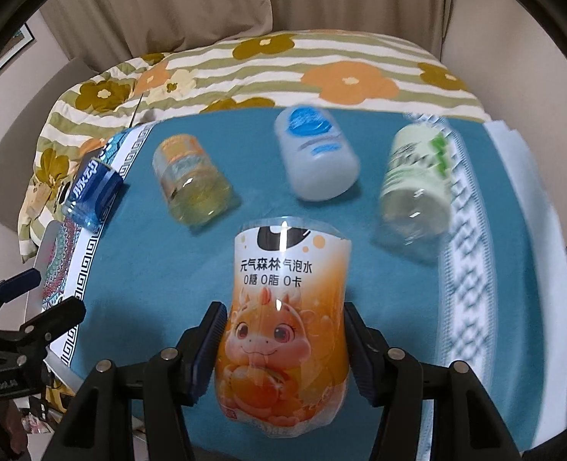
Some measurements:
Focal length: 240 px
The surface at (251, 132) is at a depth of 27 cm.
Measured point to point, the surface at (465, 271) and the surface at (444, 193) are 9 cm apart.
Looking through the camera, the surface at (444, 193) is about 14 cm away.
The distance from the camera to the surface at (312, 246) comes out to 9 cm.
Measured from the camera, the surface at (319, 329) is 8 cm away.
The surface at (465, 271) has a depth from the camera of 17 cm.
